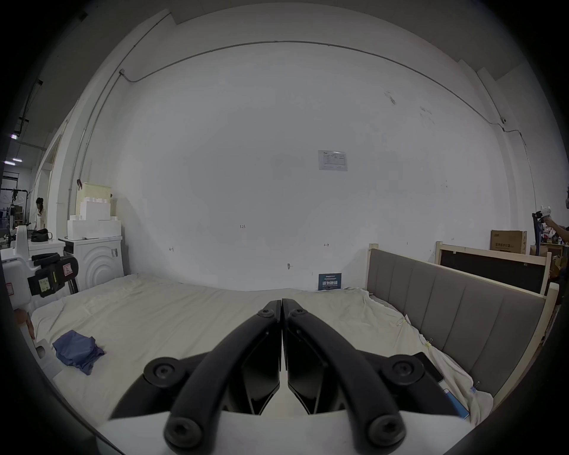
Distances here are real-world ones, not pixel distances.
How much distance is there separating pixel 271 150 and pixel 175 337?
1281 mm

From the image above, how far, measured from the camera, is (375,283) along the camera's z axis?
3.082 feet

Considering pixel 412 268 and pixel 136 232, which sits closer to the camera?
pixel 412 268

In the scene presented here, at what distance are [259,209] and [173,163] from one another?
2.951 ft

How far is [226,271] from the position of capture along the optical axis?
1.189 meters

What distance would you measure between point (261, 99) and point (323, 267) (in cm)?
148.4

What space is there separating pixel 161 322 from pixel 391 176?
1781 mm

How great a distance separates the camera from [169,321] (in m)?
0.589

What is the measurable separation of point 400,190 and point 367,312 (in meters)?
1.016

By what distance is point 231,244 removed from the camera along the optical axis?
119.0 cm

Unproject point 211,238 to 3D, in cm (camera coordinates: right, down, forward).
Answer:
(-55.0, 7.7, 119.1)

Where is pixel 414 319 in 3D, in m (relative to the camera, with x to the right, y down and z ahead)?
(0.559, 0.393, 0.511)

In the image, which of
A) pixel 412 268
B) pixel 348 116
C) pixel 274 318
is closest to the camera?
pixel 274 318

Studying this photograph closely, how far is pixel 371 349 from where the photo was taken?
46.1 cm

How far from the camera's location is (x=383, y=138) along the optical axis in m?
1.158

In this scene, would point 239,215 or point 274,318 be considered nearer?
point 274,318

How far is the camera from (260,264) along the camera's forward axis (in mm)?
1189

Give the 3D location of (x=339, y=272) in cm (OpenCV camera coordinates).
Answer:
(40.9, 33.4, 118.3)

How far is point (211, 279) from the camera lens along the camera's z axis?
3.903 feet

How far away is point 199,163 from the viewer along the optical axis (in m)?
1.188

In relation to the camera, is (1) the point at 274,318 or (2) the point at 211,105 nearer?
(1) the point at 274,318

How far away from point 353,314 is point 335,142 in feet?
3.910

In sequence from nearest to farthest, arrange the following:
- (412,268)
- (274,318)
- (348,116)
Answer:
(274,318) < (412,268) < (348,116)
